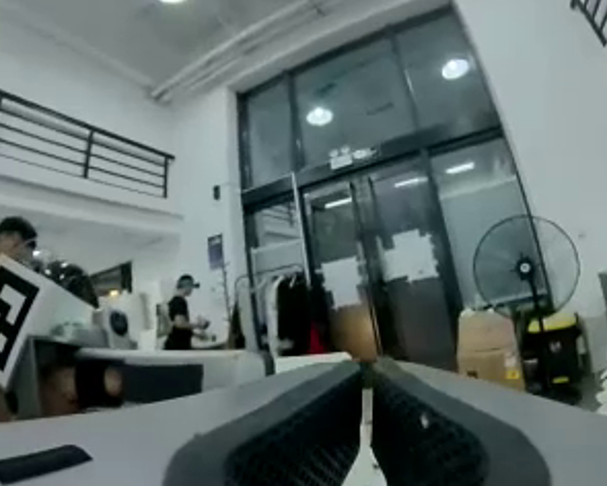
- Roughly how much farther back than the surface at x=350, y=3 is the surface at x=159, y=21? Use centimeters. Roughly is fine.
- 69 centimeters
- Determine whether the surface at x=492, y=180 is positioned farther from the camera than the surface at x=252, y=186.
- no
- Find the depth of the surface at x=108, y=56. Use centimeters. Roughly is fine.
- 388 centimeters
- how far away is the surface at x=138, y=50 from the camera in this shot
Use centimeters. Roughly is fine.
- 432 centimeters
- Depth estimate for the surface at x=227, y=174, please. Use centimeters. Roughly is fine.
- 416 centimeters
